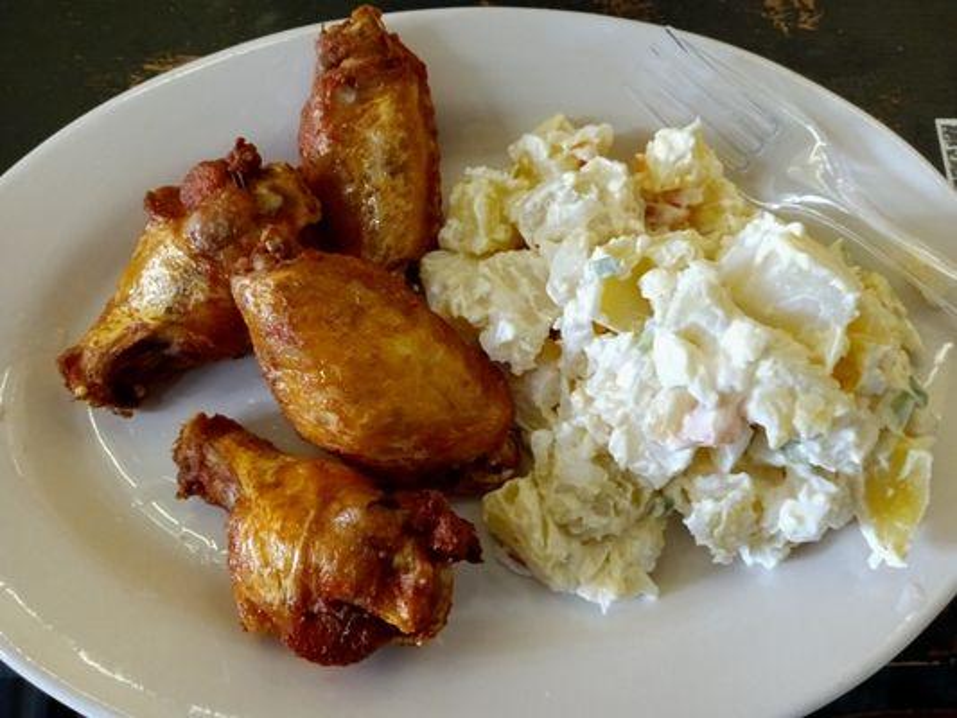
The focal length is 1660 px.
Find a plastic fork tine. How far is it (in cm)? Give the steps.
Location: (724, 96)
Opposite edges: (667, 29), (767, 142)
Span in pixels = sqrt((767 - 667)**2 + (142 - 29)**2) = 151 px
True span ~ 4.1 cm
Distance = focal length * true span / span in pixels = 1660 * 4.1 / 151 = 45.1 cm
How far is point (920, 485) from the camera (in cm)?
39.0
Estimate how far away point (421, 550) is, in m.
0.372
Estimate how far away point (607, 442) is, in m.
0.397
